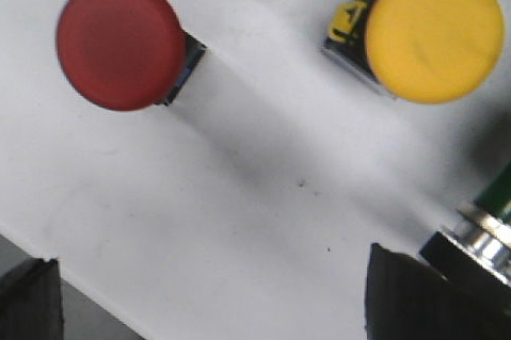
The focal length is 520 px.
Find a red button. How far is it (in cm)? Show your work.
Pixel: (120, 32)
Edges: (57, 44), (184, 44)
Span in pixels = 184 - 57 = 127 px
True span ≈ 3.8 cm
Distance = focal length × true span / span in pixels = 520 × 3.8 / 127 = 15.6 cm
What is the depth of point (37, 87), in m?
0.235
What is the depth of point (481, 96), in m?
0.227
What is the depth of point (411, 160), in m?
0.233
